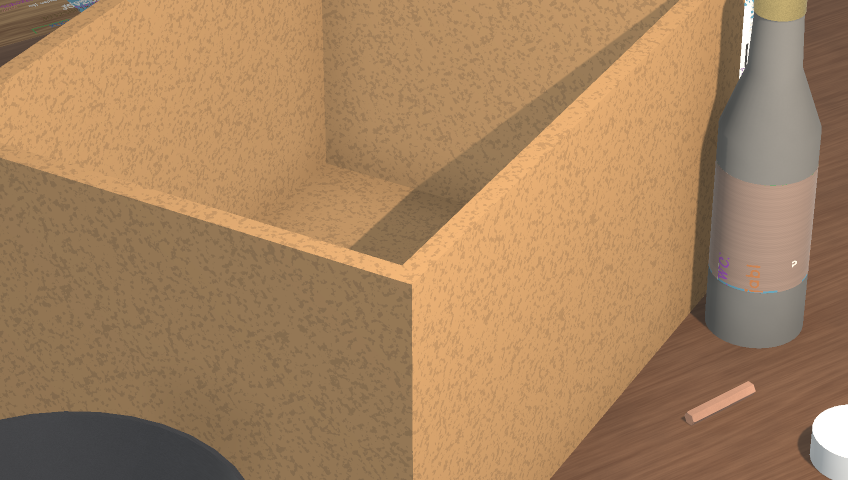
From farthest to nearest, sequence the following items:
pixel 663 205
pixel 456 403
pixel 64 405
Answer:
pixel 663 205 → pixel 64 405 → pixel 456 403

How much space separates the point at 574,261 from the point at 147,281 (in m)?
0.24

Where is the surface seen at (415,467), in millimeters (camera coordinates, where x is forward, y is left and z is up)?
(1224, 4, -112)

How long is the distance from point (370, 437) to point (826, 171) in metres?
0.56

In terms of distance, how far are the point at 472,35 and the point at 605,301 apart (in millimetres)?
248

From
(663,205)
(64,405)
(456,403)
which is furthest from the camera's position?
(663,205)

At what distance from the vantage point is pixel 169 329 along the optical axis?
1.26 m

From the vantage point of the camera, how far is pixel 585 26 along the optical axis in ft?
5.00

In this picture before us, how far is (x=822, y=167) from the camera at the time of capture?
5.528ft

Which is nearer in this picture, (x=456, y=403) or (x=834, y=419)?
(x=456, y=403)

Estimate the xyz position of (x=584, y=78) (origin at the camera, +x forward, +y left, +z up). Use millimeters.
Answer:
(1544, -100, 100)

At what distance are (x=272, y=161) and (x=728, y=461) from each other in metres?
0.39

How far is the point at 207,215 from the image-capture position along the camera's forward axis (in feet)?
3.99

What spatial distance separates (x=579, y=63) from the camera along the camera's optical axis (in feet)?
5.05

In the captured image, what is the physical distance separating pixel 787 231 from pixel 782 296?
0.05 metres

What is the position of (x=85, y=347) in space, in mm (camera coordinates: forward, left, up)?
(1300, 177, -56)

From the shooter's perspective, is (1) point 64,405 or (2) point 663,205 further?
(2) point 663,205

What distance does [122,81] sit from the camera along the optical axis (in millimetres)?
1434

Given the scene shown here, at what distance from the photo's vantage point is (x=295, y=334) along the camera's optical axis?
3.997 ft

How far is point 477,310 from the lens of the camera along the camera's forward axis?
1.24m

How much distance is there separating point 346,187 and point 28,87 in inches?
13.78

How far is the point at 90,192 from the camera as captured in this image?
4.077 feet
